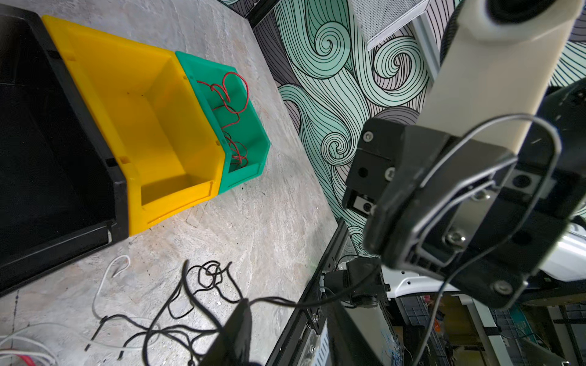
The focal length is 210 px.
Of the two sideways gaps around the yellow bin located at (133, 84), is the gap to the left border the smaller one? yes
Is the strip of image to the left of the yellow bin located at (133, 84) narrower than the strip to its right? yes
